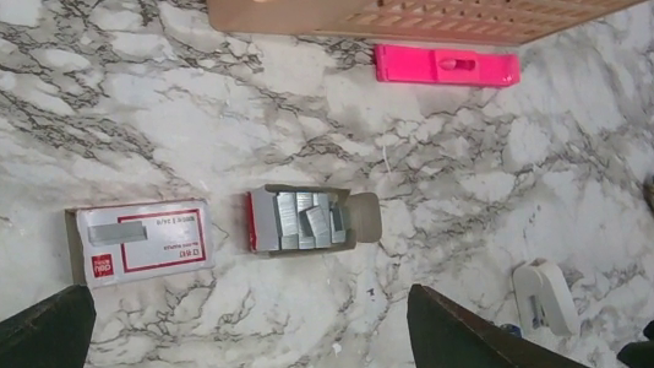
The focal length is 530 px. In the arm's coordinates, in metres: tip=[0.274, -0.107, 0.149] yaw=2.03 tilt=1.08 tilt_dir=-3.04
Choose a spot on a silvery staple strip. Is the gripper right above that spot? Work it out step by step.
Silvery staple strip: at (108, 234)
Going straight down, the gripper lands at: (114, 292)
Offset right in the picture ≈ -0.004 m
Offset up in the picture ≈ 0.026 m
Picture right, in the arm's axes = (cos(yaw), sin(yaw)) = (cos(2.03), sin(2.03)) = (-0.443, 0.896)
Picture up, in the arm's axes = (-sin(yaw), cos(yaw)) = (-0.896, -0.443)
Move = offset right * picture right + offset up * picture up = -0.004 * (-0.443, 0.896) + 0.026 * (-0.896, -0.443) = (-0.022, -0.015) m
New position = tip + move = (0.274, -0.107) + (-0.022, -0.015) = (0.252, -0.122) m
Length of the move = sqrt((-0.022)^2 + (-0.015)^2) = 0.027 m
Lined up (within 0.02 m)? 0.027 >= 0.02, so no
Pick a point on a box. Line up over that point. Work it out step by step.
Box: at (145, 241)
Going straight down, the gripper lands at: (114, 292)
Offset right in the picture ≈ 0.014 m
Offset up in the picture ≈ 0.024 m
Picture right, in the arm's axes = (cos(yaw), sin(yaw)) = (cos(2.03), sin(2.03)) = (-0.443, 0.896)
Picture up, in the arm's axes = (-sin(yaw), cos(yaw)) = (-0.896, -0.443)
Move = offset right * picture right + offset up * picture up = 0.014 * (-0.443, 0.896) + 0.024 * (-0.896, -0.443) = (-0.028, 0.002) m
New position = tip + move = (0.274, -0.107) + (-0.028, 0.002) = (0.246, -0.105) m
Length of the move = sqrt((-0.028)^2 + 0.002^2) = 0.028 m
Lined up to begin with (within 0.02 m)? 0.028 >= 0.02, so no
